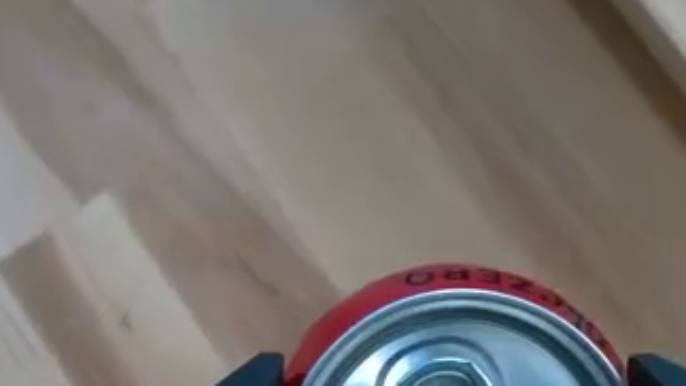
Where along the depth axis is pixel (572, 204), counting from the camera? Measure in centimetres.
It's about 22.1 cm away.
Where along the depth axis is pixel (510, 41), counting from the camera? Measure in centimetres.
The camera is 23.4 cm from pixel (510, 41).
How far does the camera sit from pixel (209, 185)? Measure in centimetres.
Roughly 23.3 cm.
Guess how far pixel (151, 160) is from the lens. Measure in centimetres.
Roughly 23.6 cm.
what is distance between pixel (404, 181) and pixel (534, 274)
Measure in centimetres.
I get 5.2 cm.
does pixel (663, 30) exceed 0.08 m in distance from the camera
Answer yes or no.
yes
